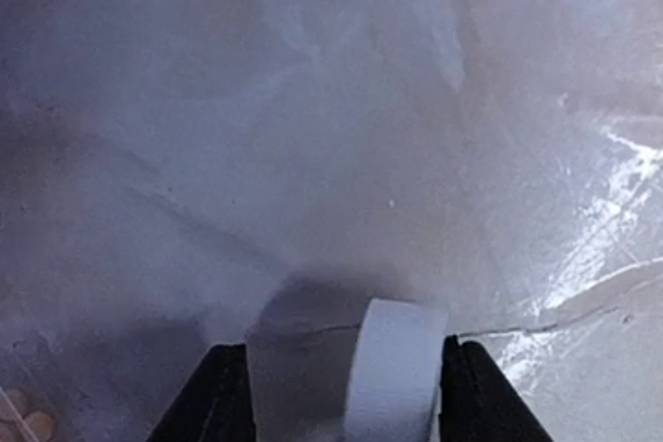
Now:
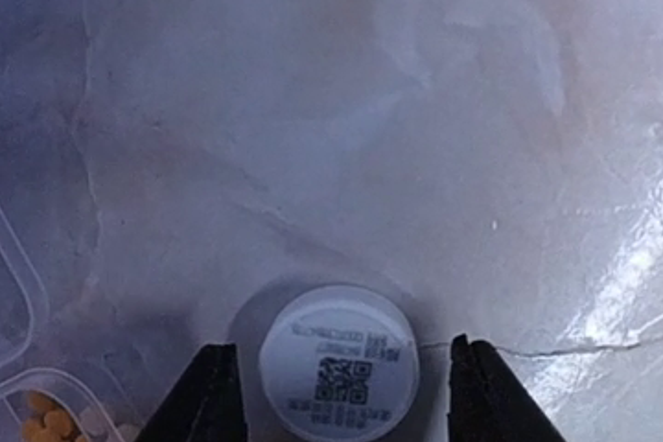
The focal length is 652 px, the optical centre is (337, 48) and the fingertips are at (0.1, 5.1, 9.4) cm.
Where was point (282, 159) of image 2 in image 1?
[172, 140]
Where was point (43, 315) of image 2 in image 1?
out of view
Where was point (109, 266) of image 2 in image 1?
[11, 253]
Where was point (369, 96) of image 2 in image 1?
[257, 74]
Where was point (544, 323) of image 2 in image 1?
[450, 304]
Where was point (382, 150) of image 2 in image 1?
[272, 128]
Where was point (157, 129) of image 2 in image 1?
[50, 115]
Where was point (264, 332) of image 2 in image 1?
[161, 313]
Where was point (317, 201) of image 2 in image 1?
[208, 183]
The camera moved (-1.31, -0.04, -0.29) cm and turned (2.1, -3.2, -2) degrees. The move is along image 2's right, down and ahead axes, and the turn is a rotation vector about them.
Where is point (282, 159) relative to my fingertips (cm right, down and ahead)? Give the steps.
Match in image 1: (172, 140)
Lens distortion: small
Corrected for the turn = (172, 140) rotated by (-2.1, 3.2, 2) degrees = (206, 158)
Parallax in x = 206 − 282 = -76 px
Pixels from centre = 206 − 337 = -131 px
Depth = (focal length × move right − pixels from centre × move ahead) / parallax = (652 × (-1.31) − (-131) × (-0.29)) / (-76) = (-854.12 − 37.99) / (-76) = -892.11 / (-76) = 11.7 cm
Right of the camera = (x − centre x) × depth / focal length = (282 − 337) × 11.7 / 652 = -1.0 cm
Down from the camera = (y − centre y) × depth / focal length = (159 − 48) × 11.7 / 652 = 2.0 cm
From the fingertips = (right, down, depth) − fingertips = (-1.0, 2.0, 11.7) − (0.1, 5.1, 9.4) = (-1.1, -3.1, 2.3) cm
Would closing now pinch that exact spot? no
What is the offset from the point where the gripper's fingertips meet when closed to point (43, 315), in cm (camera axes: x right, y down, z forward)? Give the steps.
Match in image 1: out of view, so can't triangulate
Estimated depth ≈ 10.6 cm
Right of the camera ≈ -5.5 cm
Down from the camera ≈ 5.0 cm
From the fingertips = (right, down, depth) − fingertips = (-5.5, 5.0, 10.6) − (0.1, 5.1, 9.4) = (-5.6, -0.1, 1.2) cm
Would closing now pinch that exact spot? no
